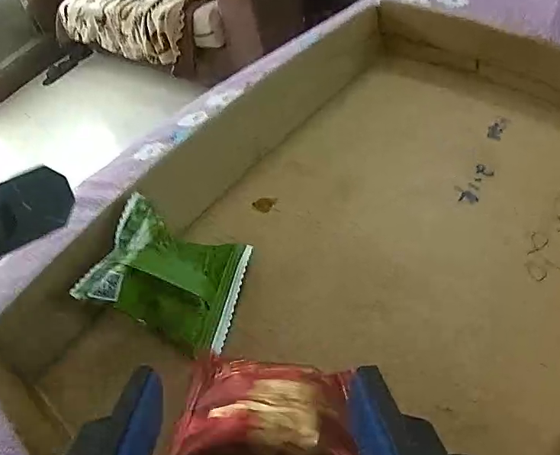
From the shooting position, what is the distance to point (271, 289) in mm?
190

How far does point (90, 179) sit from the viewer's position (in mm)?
270

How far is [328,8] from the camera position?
4.190 ft

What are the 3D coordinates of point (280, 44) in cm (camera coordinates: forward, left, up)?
(138.8, -0.6, 57.1)

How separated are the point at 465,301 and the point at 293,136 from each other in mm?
133

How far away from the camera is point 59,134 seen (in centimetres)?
195.5

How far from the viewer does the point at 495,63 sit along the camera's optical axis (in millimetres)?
245

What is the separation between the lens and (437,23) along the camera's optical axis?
25.6 centimetres

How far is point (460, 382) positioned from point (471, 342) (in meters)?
0.016

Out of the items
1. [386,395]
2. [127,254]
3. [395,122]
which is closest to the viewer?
[386,395]

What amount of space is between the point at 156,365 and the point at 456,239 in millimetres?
134

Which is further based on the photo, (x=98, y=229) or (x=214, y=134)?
(x=214, y=134)

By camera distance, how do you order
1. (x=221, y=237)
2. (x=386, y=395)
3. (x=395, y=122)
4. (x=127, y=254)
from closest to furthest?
(x=386, y=395)
(x=127, y=254)
(x=221, y=237)
(x=395, y=122)

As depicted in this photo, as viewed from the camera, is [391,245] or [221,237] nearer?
[391,245]

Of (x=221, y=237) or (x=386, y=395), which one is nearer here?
(x=386, y=395)

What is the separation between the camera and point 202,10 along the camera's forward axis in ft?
4.737

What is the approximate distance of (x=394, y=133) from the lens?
23.9 centimetres

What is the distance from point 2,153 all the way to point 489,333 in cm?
238.7

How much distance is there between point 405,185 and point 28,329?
0.181 m

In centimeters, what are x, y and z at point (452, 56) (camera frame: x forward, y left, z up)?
(26.3, -10.7, 10.7)

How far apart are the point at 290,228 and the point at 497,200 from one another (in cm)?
9.6

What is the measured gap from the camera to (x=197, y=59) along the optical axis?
5.345 ft

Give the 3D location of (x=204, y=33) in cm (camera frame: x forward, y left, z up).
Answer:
(147.4, 24.9, 65.9)
